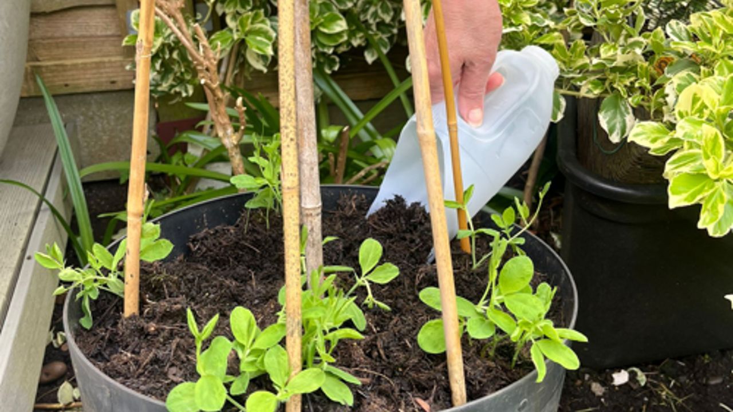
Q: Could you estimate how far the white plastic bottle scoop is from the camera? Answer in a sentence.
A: The white plastic bottle scoop appears at a camera distance of 35.3 in.
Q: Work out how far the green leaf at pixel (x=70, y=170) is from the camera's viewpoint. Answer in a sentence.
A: In this image, the depth of the green leaf at pixel (x=70, y=170) is roughly 49.0 in.
